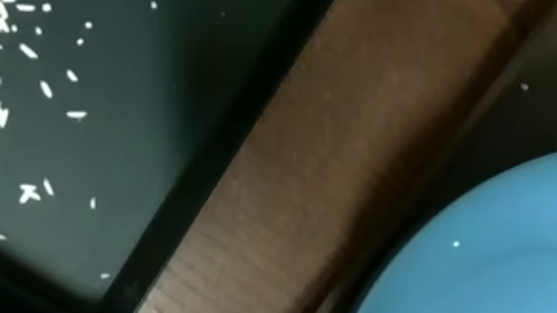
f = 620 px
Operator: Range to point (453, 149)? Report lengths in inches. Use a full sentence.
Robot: Relative to the camera, point (453, 149) sits at a depth of 9.8 in.
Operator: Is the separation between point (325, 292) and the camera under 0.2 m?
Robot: No
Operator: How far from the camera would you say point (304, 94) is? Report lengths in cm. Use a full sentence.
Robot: Point (304, 94) has a depth from the camera of 24.2 cm.
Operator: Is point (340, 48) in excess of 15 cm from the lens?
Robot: Yes
